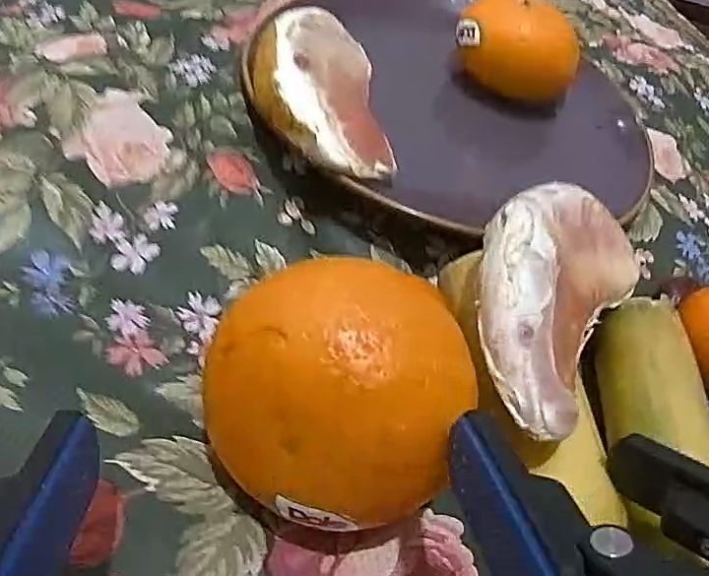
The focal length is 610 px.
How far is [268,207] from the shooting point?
0.695 ft

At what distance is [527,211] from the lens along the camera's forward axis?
0.539ft

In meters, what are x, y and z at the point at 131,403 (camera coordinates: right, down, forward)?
(-0.060, 0.032, 0.156)

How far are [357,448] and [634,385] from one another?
9.9 centimetres

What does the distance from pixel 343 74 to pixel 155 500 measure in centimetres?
17.5

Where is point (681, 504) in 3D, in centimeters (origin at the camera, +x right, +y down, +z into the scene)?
(7.7, 5.0, 12.0)

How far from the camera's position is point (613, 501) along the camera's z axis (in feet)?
0.455

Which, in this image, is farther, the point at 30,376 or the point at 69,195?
the point at 69,195

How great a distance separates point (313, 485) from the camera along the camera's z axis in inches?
4.91

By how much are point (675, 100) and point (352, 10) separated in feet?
0.680

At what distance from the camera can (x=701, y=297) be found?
19.9 cm

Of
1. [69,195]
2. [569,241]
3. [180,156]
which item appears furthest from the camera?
[180,156]

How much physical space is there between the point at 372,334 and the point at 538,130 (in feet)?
0.643

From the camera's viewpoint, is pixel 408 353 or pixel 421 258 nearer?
pixel 408 353

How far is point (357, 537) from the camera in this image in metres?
0.148

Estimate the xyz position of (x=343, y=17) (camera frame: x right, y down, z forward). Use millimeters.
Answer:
(-3, -141, 294)

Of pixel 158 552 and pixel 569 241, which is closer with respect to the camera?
pixel 158 552

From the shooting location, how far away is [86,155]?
20.5cm

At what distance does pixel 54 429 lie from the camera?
10.0 centimetres

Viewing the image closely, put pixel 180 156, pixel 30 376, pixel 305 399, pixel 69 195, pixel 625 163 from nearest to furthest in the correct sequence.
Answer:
pixel 305 399 → pixel 30 376 → pixel 69 195 → pixel 180 156 → pixel 625 163

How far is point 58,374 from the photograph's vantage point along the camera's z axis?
152mm

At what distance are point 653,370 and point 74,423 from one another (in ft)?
0.522

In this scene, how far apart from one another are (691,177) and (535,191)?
0.168 metres
